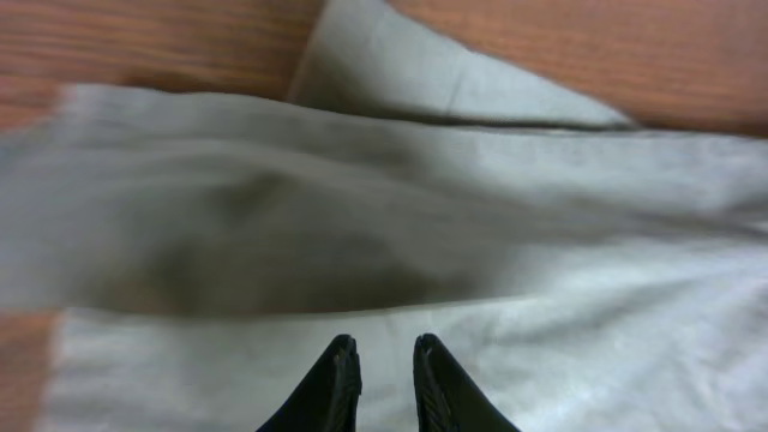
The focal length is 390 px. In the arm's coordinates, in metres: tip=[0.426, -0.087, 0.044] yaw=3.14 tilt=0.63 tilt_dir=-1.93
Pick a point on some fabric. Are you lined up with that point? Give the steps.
Fabric: pixel (214, 205)
Spot straight below the gripper: (348, 323)
Offset right in the image ≈ -0.050 m
Offset up in the image ≈ 0.042 m
Image right, in the arm's axes = (cos(yaw), sin(yaw)) = (cos(3.14), sin(3.14)) = (-1.000, 0.002)
Image up, in the arm's axes = (-sin(yaw), cos(yaw)) = (-0.002, -1.000)
Move = offset right × image right + offset up × image up = -0.050 × (-1.000, 0.002) + 0.042 × (-0.002, -1.000) = (0.050, -0.042) m
New position = tip + move = (0.426, -0.087) + (0.050, -0.042) = (0.476, -0.129) m
Length of the move = √(0.050² + (-0.042)²) = 0.065 m
Lined up (within 0.02 m)? 0.065 ≥ 0.02, so no
